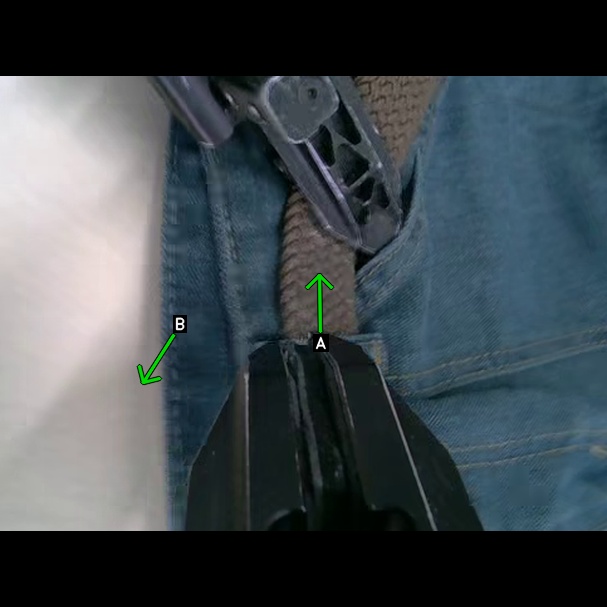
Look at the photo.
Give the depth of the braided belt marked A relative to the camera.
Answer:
roughly 12.9 centimeters
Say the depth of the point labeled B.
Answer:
roughly 11.9 centimeters
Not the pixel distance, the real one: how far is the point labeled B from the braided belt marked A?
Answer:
roughly 5.2 centimeters
